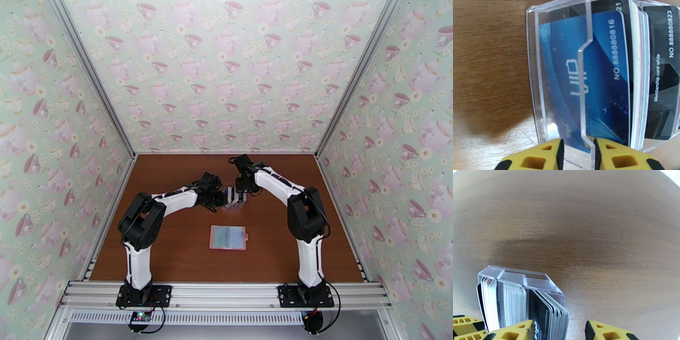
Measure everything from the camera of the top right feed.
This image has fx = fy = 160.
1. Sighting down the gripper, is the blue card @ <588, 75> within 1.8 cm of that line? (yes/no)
no
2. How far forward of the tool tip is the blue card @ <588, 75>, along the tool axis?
0.8 cm
